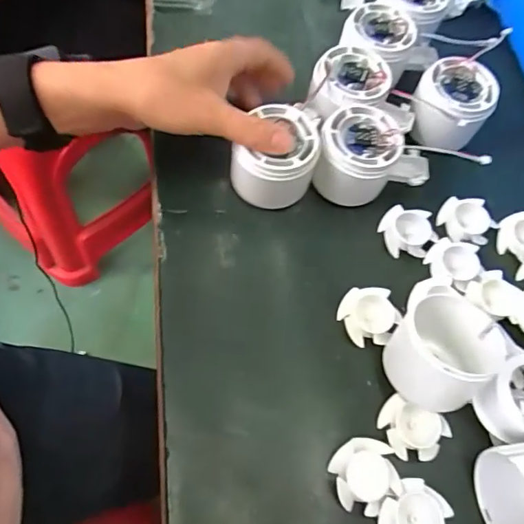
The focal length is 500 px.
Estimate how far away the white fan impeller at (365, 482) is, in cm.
29.0
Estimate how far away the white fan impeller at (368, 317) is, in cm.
33.7
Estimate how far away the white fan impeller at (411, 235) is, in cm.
36.7
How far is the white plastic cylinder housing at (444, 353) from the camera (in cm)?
30.5
